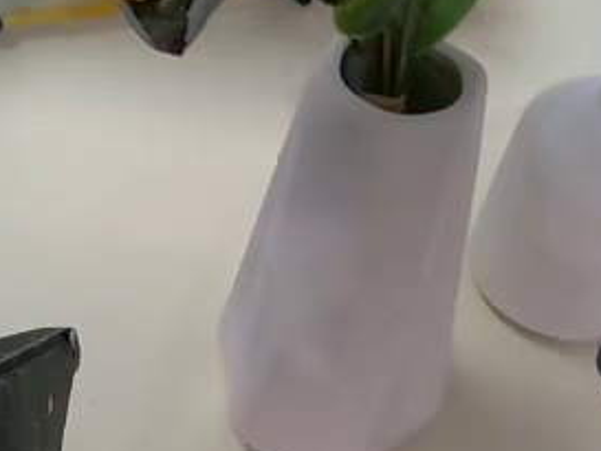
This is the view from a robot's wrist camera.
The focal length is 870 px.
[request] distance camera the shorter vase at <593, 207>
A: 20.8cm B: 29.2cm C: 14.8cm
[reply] B
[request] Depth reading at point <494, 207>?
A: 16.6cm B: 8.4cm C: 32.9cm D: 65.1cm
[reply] C
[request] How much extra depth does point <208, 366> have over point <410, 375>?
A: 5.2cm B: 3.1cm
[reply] A
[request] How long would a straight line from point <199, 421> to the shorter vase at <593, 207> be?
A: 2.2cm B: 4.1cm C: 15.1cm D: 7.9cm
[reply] C
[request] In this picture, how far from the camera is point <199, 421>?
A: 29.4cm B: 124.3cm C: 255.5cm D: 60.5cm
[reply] A
